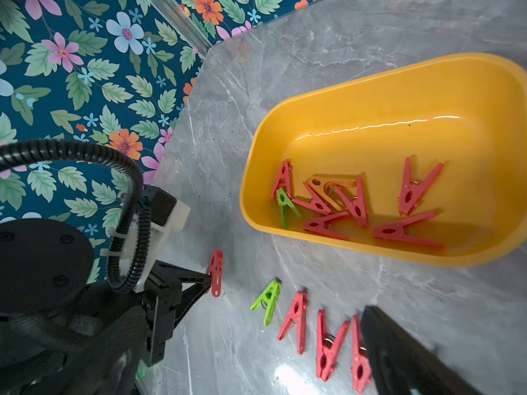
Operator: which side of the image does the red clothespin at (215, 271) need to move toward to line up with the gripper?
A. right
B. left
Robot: A
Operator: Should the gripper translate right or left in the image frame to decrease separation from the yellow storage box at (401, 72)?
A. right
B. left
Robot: A
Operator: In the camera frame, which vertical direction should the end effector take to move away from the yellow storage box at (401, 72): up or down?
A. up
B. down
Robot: B
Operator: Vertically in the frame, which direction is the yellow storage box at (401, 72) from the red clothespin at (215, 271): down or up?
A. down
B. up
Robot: B
